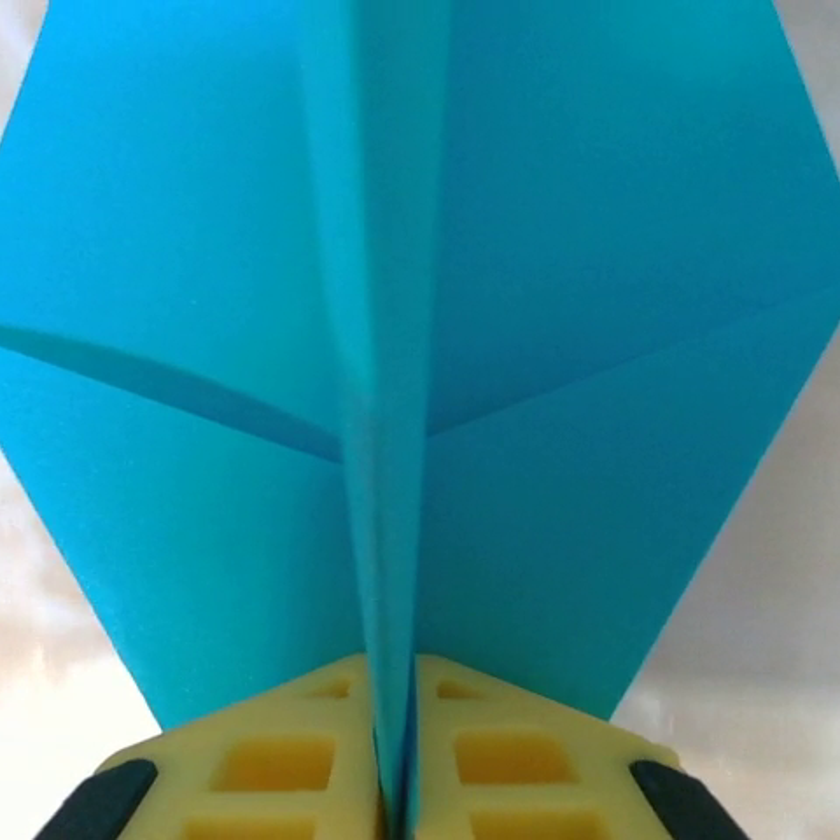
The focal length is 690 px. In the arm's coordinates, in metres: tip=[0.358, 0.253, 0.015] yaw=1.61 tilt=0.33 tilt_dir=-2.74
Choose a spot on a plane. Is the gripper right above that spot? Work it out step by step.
Plane: pixel (567, 349)
Where the gripper would land: (401, 664)
Error right in the picture ~ 0.020 m
Error up in the picture ~ 0.046 m
Picture right, in the arm's axes = (cos(yaw), sin(yaw)) = (cos(1.61), sin(1.61)) = (-0.039, 0.999)
Picture up, in the arm's axes = (-sin(yaw), cos(yaw)) = (-0.999, -0.039)
Move = error right * picture right + error up * picture up = 0.020 * (-0.039, 0.999) + 0.046 * (-0.999, -0.039) = (-0.047, 0.018) m
Goal = tip + move = (0.358, 0.253) + (-0.047, 0.018) = (0.311, 0.271) m
Distance to move = sqrt((-0.047)**2 + 0.018**2) = 0.050 m
Lined up (within 0.02 m)? 0.050 >= 0.02, so no
